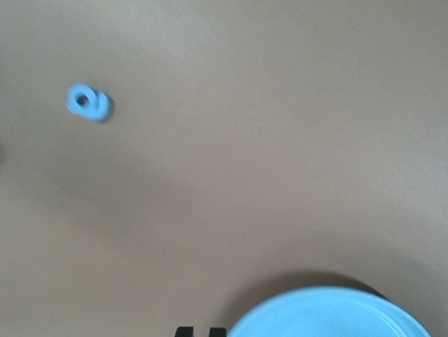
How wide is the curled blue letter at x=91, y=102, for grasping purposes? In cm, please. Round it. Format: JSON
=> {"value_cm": 2}
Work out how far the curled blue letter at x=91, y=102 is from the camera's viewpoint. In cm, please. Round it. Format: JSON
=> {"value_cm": 29}
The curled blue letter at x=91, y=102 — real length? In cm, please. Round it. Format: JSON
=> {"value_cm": 4}
